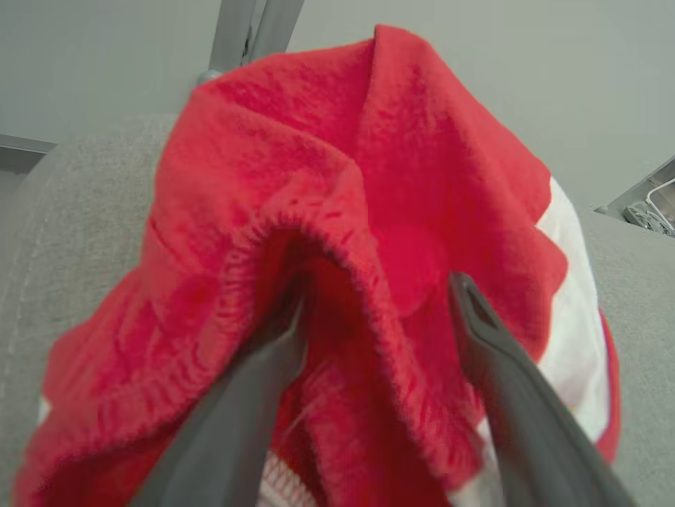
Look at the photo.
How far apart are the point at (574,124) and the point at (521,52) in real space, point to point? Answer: 21.5 cm
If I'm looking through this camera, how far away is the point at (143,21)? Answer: 39.5 cm
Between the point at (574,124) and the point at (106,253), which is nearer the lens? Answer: The point at (106,253)
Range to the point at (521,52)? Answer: 48.7 cm
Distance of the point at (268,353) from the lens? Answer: 7.9 cm
